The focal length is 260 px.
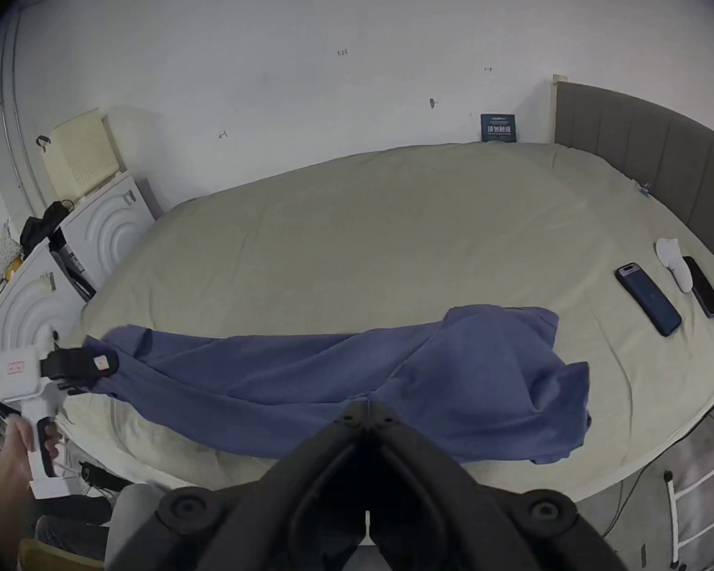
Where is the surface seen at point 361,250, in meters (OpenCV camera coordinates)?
(0.008, -0.062, 0.459)

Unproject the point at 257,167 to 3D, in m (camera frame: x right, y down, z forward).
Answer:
(-0.489, -0.576, 1.130)

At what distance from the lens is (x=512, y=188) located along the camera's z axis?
53.2cm

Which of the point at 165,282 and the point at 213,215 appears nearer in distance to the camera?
the point at 165,282

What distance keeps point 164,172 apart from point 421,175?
1.388m

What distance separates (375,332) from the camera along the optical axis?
29.9 cm

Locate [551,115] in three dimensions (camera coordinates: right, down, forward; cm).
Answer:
(89.6, -81.7, 81.3)

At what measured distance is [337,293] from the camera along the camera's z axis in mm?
392

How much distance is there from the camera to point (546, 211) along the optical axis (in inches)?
17.09

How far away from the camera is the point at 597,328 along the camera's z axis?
24.2 cm

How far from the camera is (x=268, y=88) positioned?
88.0 cm

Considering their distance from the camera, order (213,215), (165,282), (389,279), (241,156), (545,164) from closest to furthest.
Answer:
(389,279), (165,282), (545,164), (213,215), (241,156)

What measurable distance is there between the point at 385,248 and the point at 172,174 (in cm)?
140.1

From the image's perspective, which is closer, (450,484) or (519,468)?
(450,484)

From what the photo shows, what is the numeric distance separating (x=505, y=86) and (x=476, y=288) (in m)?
1.107

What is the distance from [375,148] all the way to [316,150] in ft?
0.880

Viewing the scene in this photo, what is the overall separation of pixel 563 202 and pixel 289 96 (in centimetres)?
109.2

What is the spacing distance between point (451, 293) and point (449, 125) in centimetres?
98.9

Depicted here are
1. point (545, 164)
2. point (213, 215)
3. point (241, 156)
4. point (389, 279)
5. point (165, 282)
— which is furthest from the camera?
point (241, 156)

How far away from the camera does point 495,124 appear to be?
923mm

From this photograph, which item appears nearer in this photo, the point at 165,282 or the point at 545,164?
the point at 165,282

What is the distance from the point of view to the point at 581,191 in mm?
459

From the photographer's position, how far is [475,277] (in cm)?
35.6
